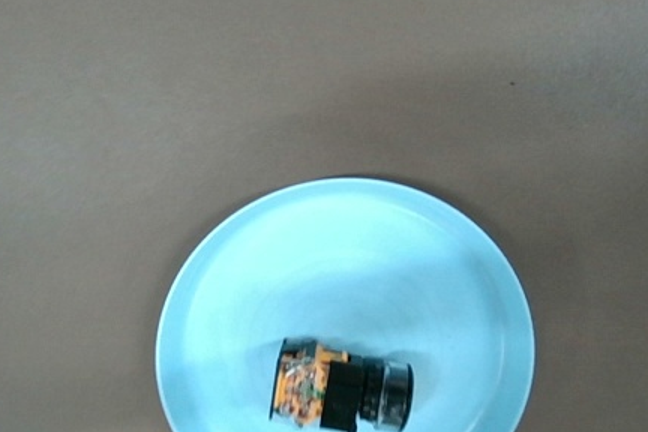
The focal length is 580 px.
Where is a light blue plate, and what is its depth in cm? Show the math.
Pixel: (371, 266)
Edge pixels: (156, 354), (533, 354)
Span in pixels = 533 - 156 = 377 px
Actual span ≈ 18.5 cm
Distance from the camera = focal length · actual span / span in pixels = 580 · 18.5 / 377 = 28.5 cm
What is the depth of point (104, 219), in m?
0.281
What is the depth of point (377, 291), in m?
0.294
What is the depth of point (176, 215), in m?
0.282
